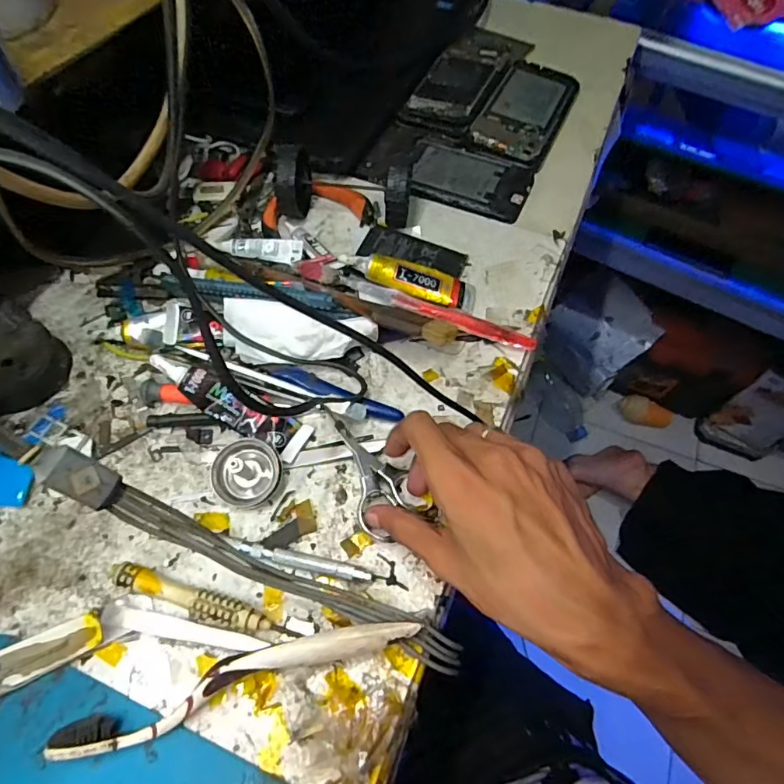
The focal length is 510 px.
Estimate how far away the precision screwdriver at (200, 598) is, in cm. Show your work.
Edge pixels: (111, 570), (306, 635)
Actual span parallel to the image plane ≈ 11.1 cm
Span in pixels = √((306 - 111)² + (635 - 570)²) = 206 px
Distance from the camera = focal length · actual span / span in pixels = 510 · 11.1 / 206 = 27.5 cm
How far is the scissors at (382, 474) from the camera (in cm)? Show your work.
Edge pixels: (322, 406), (437, 520)
Actual span parallel to the image plane ≈ 10.1 cm
Span in pixels = √((437 - 322)² + (520 - 406)²) = 162 px
Distance from the camera = focal length · actual span / span in pixels = 510 · 10.1 / 162 = 31.8 cm
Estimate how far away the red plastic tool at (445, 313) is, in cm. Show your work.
Edge pixels: (354, 284), (536, 348)
Actual span parallel to the image plane ≈ 14.4 cm
Span in pixels = √((536 - 354)² + (348 - 284)²) = 193 px
Distance from the camera = focal length · actual span / span in pixels = 510 · 14.4 / 193 = 38.1 cm
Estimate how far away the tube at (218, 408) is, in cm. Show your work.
Edge pixels: (151, 355), (288, 443)
Actual span parallel to the image plane ≈ 10.5 cm
Span in pixels = √((288 - 151)² + (443 - 355)²) = 163 px
Distance from the camera = focal length · actual span / span in pixels = 510 · 10.5 / 163 = 32.9 cm
